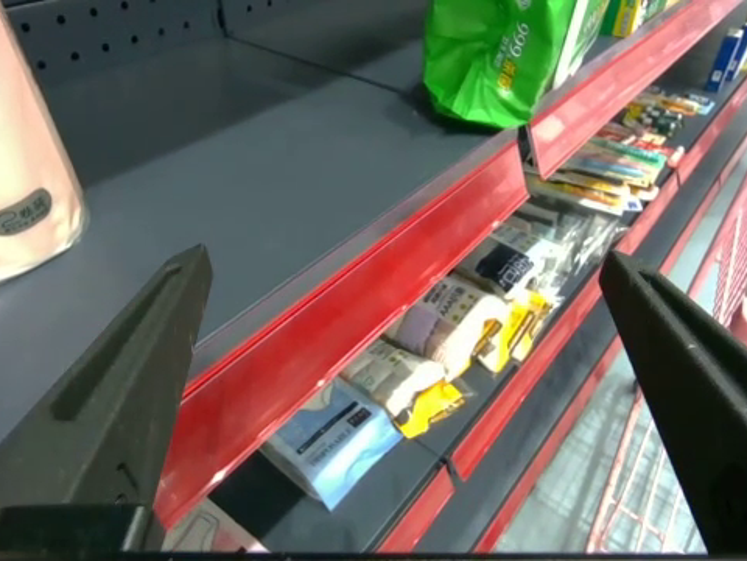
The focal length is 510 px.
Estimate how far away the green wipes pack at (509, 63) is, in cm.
31.0
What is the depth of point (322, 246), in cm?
23.5
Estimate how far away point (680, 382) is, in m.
0.094
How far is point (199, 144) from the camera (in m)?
0.314
